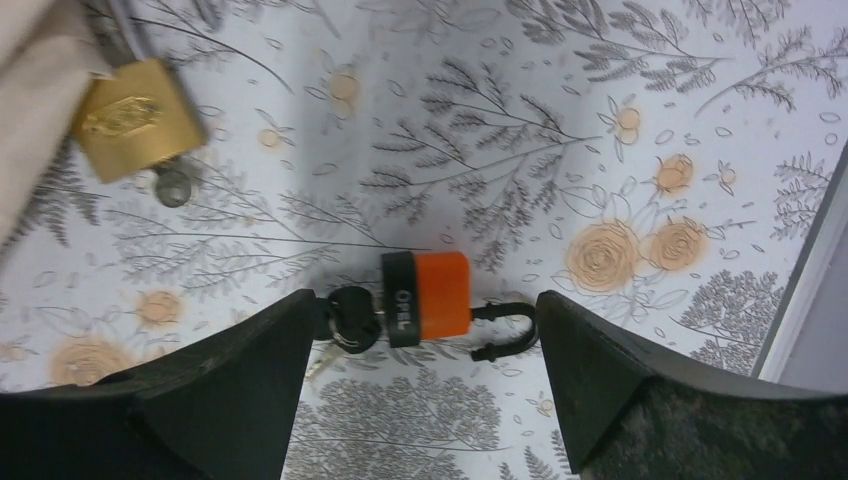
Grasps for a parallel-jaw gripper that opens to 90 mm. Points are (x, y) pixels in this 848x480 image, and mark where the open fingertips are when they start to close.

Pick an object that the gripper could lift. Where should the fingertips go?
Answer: [[421, 214], [427, 360]]

